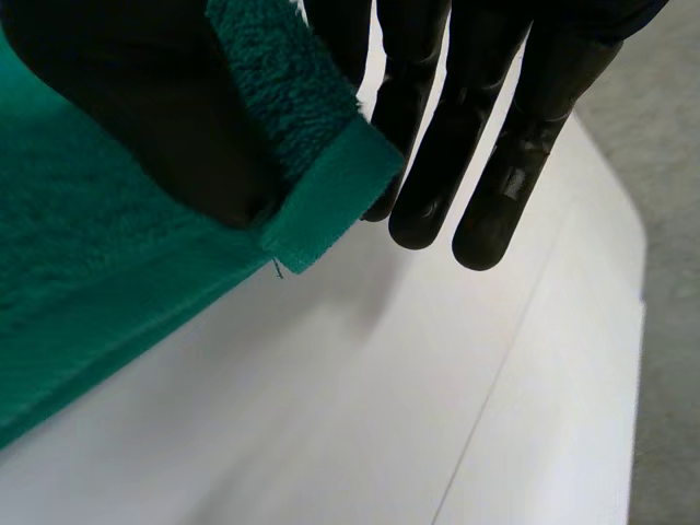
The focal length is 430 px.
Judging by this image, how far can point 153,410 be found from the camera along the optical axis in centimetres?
12.2

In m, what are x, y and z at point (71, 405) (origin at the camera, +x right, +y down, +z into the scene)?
(-0.071, 0.038, 0.110)

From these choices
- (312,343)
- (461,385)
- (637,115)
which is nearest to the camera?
(312,343)

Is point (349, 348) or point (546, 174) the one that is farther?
point (546, 174)

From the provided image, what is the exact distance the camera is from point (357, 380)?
0.549ft

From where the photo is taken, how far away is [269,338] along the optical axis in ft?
0.497

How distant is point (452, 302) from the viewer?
0.726 ft

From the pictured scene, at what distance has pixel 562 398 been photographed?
0.253 meters

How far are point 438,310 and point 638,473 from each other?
0.771m

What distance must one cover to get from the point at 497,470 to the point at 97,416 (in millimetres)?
168

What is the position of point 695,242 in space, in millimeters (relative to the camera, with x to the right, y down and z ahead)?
(417, -20, 510)

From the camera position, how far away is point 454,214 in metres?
0.252

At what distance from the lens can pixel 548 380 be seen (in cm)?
25.0

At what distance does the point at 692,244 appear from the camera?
0.513 metres

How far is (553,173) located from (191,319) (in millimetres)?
352

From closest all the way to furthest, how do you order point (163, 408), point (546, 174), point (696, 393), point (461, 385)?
point (163, 408), point (461, 385), point (546, 174), point (696, 393)

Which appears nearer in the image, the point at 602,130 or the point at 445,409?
the point at 445,409

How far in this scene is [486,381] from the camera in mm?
215

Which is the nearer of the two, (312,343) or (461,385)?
(312,343)

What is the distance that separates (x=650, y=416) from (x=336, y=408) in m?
0.717

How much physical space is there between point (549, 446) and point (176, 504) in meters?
0.193

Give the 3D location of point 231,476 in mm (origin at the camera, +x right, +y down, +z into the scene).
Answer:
(-34, 65, 128)

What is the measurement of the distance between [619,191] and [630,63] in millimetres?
140
